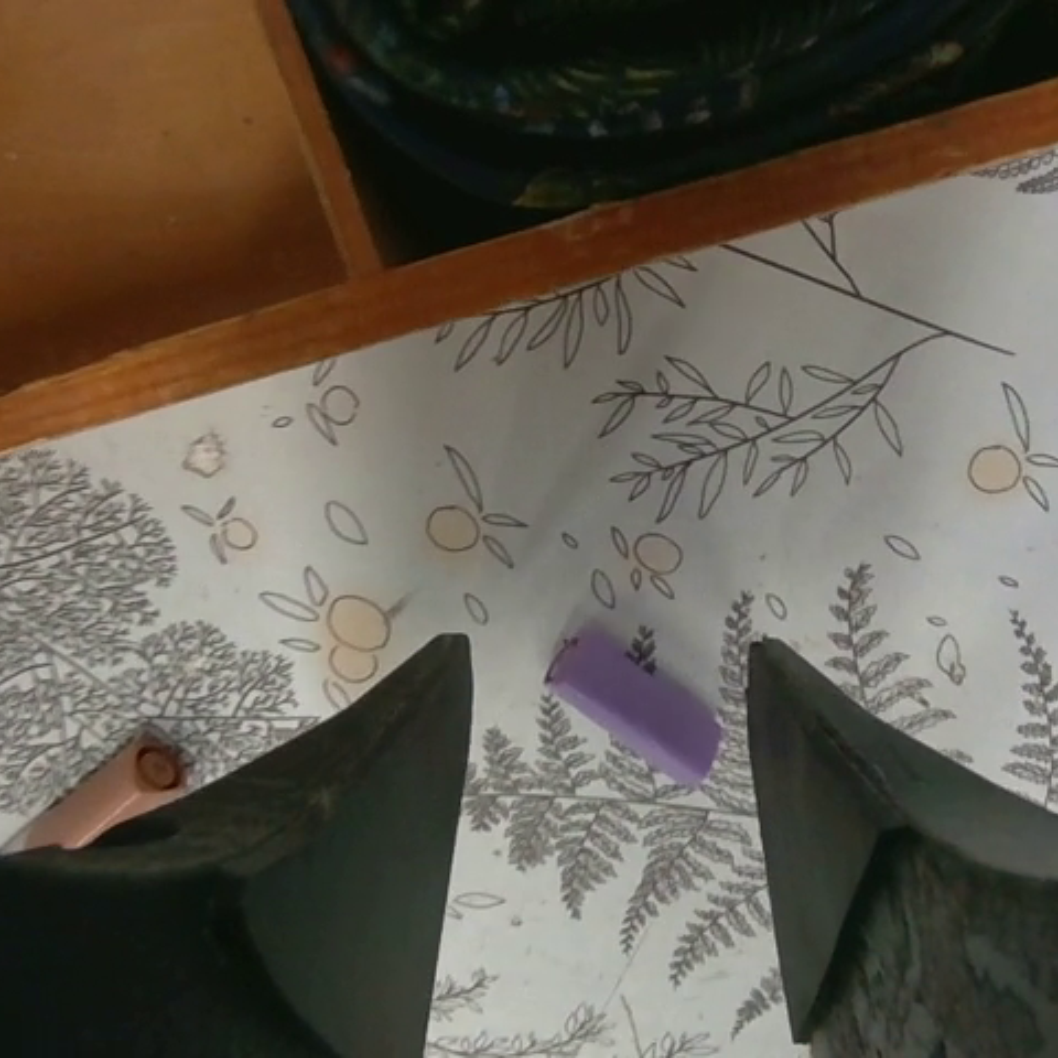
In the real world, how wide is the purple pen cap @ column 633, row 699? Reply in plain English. The purple pen cap @ column 633, row 699 is roughly 1.3 centimeters across.
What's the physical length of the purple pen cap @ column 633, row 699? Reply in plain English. Taking its longest dimension, the purple pen cap @ column 633, row 699 measures about 3.2 centimeters.
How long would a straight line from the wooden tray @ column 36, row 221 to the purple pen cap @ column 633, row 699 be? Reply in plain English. The segment joining the wooden tray @ column 36, row 221 and the purple pen cap @ column 633, row 699 has a length of 11.7 centimeters.
